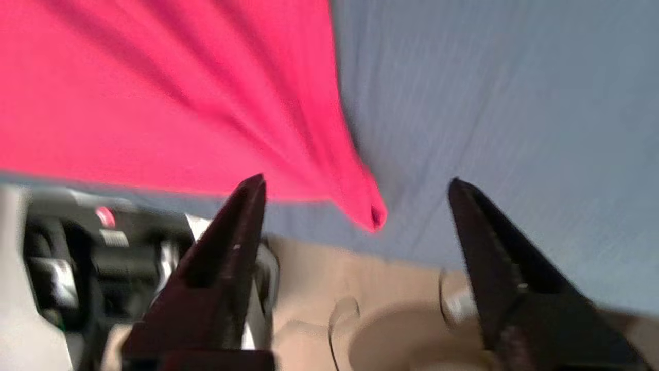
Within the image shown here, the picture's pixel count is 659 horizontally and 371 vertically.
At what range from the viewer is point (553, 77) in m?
0.184

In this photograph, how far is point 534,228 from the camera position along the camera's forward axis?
0.247 metres

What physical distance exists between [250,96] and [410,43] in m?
0.087

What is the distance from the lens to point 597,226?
0.247 metres

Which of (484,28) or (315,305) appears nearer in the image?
(484,28)

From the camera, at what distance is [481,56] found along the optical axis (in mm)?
175

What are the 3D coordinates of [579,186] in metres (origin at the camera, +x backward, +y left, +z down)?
(-0.225, -0.171, -0.001)

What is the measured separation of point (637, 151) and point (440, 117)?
13.7 cm

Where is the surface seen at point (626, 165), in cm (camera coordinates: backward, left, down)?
(-21.8, -19.7, -1.5)

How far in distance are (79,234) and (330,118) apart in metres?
0.680

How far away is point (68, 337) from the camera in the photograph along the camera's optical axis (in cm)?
68.9

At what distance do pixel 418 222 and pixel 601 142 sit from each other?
126 millimetres

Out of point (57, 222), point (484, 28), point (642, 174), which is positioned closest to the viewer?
point (484, 28)

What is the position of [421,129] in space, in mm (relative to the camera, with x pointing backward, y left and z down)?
(-195, -53, -34)

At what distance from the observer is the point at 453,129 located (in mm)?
196

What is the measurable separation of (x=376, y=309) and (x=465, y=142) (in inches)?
37.10

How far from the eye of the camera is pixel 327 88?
0.587 feet

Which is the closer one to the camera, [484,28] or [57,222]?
[484,28]

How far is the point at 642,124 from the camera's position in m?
0.202

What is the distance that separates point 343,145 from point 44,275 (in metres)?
0.767

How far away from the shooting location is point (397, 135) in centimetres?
19.6

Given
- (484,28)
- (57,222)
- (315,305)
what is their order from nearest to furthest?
1. (484,28)
2. (57,222)
3. (315,305)

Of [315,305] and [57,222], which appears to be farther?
[315,305]
